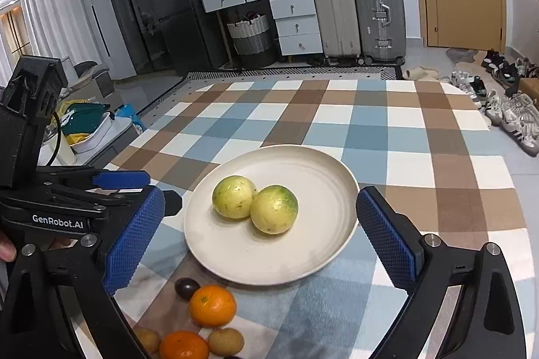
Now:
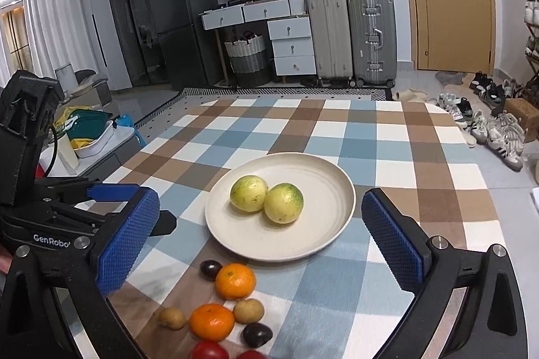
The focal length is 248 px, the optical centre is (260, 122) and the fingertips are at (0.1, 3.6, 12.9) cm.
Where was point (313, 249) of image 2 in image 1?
[308, 270]
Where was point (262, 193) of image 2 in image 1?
[248, 198]
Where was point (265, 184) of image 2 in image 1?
[252, 186]
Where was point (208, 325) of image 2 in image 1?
[178, 357]
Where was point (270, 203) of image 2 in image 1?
[257, 210]
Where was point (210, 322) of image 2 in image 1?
[180, 354]
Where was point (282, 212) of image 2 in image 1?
[271, 221]
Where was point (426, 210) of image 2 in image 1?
[445, 216]
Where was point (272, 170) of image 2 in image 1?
[264, 166]
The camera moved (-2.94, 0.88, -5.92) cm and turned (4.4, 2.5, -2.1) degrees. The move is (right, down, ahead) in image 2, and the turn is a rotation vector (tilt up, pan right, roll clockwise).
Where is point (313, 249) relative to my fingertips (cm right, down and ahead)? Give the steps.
Same point in image 1: (308, 270)
Lens distortion: too large to triangulate
Depth by eye ≈ 24.4 cm
Right of the camera ≈ 5.8 cm
Down from the camera ≈ 14.0 cm
Offset = (right, down, depth) - fingertips = (5.8, 14.0, 24.4) - (0.1, 3.6, 12.9) = (5.7, 10.4, 11.5) cm
Would closing now pinch that exact spot? no
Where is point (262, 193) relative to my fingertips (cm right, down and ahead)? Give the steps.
Same point in image 1: (248, 198)
Lens distortion: small
Without the rotation = (248, 198) rotated by (-4.4, -2.5, 2.1) degrees = (233, 219)
Parallax in x = 233 - 262 = -29 px
Pixels from centre = 233 - 260 = -27 px
Depth = (focal length × move right - pixels from centre × move ahead) / parallax = (248 × (-2.94) - (-27) × (-5.92)) / (-29) = (-729.12 - 159.84) / (-29) = -888.96 / (-29) = 30.7 cm
Right of the camera ≈ 0.2 cm
Down from the camera ≈ 9.1 cm
Offset = (right, down, depth) - fingertips = (0.2, 9.1, 30.7) - (0.1, 3.6, 12.9) = (0.1, 5.5, 17.8) cm
Would closing now pinch that exact spot? no
